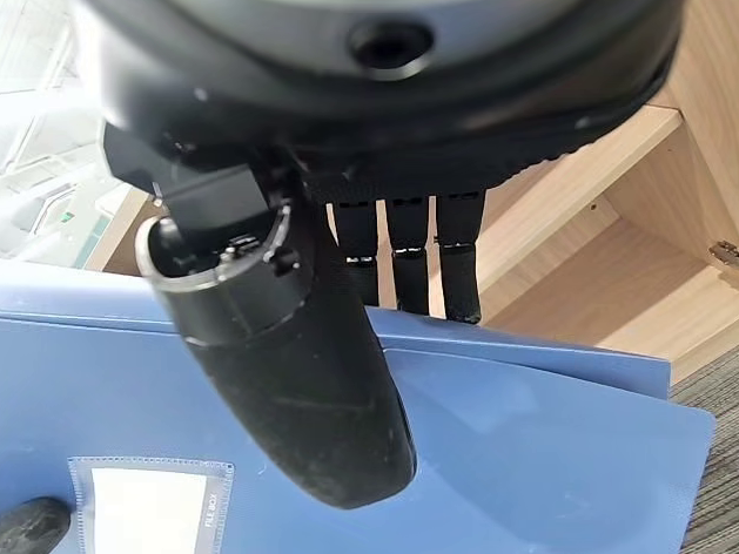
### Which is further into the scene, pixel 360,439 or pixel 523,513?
pixel 523,513

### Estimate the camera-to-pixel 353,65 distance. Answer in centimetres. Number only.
4.8

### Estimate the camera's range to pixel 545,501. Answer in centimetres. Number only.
12.8

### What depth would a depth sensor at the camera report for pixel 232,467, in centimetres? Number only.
11.1

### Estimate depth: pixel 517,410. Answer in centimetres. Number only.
11.2

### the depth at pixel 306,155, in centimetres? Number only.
6.1

